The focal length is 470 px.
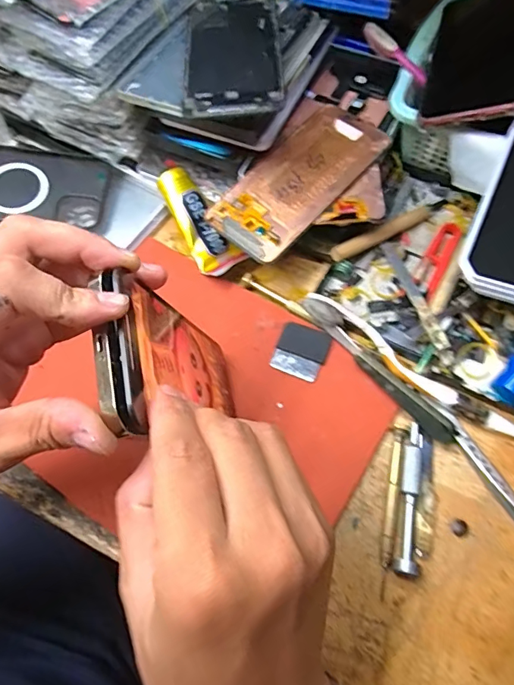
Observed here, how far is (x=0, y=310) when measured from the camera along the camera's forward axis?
0.574 ft

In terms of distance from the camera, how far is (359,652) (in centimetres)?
28.1

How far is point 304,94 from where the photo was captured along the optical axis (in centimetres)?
41.7

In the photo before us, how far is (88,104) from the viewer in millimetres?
373

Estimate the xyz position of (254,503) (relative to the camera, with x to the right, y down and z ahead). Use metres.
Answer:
(-0.001, 0.058, 0.169)

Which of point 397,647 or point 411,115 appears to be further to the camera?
point 411,115

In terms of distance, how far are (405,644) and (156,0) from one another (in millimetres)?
491

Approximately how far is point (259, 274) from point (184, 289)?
0.217 ft

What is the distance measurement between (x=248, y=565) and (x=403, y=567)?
177 millimetres

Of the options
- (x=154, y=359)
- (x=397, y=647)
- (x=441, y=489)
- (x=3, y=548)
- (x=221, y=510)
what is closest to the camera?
(x=221, y=510)

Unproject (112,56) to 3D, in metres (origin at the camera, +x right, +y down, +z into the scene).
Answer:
(-0.110, -0.218, 0.355)

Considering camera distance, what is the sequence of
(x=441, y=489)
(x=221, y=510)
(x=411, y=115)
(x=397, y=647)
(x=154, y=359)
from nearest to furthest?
(x=221, y=510) → (x=154, y=359) → (x=397, y=647) → (x=441, y=489) → (x=411, y=115)

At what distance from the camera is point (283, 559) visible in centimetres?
15.7

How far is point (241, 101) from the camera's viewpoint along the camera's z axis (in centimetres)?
33.4

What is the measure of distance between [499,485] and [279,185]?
27.1 cm

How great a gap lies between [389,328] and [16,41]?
375mm

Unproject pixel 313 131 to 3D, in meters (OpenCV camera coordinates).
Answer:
(0.047, -0.177, 0.391)

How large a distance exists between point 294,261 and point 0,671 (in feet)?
1.29

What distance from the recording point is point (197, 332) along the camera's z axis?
12.19 inches

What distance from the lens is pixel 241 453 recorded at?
182mm

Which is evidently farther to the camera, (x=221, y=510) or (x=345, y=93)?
(x=345, y=93)

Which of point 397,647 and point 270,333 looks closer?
point 397,647

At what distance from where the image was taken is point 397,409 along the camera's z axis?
34.2 cm
